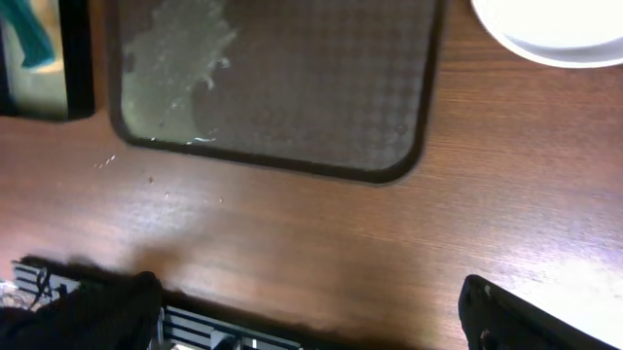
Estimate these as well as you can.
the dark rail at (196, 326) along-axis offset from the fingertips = 9.5 in
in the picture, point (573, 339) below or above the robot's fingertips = below
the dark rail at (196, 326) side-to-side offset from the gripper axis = left by 6.4 in
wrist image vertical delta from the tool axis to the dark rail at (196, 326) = down by 12.2 in
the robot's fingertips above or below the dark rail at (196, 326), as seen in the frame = above
